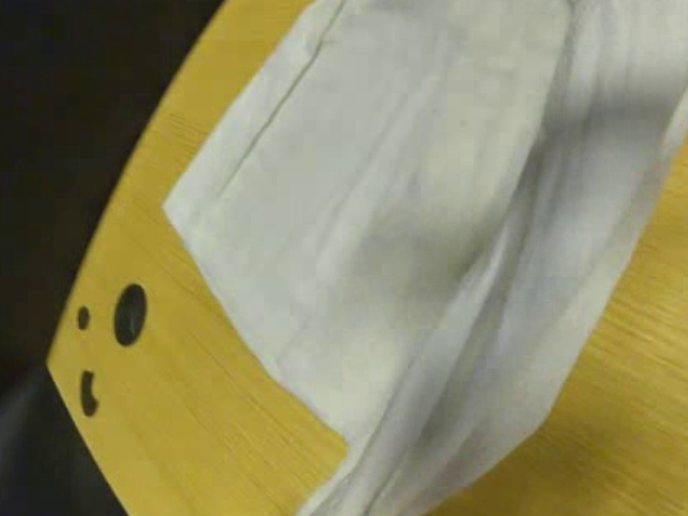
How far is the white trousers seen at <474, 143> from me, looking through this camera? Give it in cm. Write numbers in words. twenty-five centimetres
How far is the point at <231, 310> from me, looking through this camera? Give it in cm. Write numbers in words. thirty-three centimetres
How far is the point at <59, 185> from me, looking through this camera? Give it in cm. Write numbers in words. forty-two centimetres
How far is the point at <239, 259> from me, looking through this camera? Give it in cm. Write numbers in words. thirty-three centimetres
